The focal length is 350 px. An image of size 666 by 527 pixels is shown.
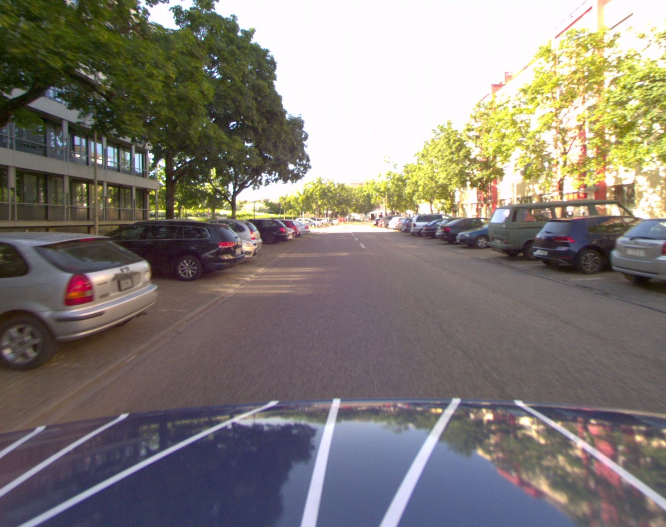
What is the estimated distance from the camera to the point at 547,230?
9.74 m

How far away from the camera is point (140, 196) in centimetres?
3283

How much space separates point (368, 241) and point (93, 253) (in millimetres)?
19449

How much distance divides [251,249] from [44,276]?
8074mm

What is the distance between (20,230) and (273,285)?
66.5 ft

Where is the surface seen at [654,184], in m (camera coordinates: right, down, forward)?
(17.92, -4.40, 19.11)

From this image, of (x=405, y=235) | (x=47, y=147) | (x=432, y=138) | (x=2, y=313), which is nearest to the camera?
(x=2, y=313)

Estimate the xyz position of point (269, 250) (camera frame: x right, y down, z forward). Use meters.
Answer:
(-3.21, -0.70, 17.92)

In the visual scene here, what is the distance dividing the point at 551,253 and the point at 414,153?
147ft

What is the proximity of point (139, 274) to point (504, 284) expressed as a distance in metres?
7.75

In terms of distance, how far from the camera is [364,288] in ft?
27.5

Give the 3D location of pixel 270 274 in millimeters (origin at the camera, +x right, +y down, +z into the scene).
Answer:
(-1928, 284, 10991)

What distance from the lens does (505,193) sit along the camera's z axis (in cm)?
3665

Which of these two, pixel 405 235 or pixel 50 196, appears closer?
pixel 50 196

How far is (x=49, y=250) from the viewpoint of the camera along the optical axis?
4.22 metres

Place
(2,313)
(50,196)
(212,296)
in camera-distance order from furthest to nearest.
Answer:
(50,196) → (212,296) → (2,313)

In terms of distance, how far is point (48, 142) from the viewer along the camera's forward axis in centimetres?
2199

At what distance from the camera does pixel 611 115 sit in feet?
51.6

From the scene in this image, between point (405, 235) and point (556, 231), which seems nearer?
point (556, 231)

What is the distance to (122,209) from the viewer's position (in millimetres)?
30224

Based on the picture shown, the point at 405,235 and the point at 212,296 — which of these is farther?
the point at 405,235

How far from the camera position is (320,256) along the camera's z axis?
15355 mm

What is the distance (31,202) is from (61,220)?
5.92ft
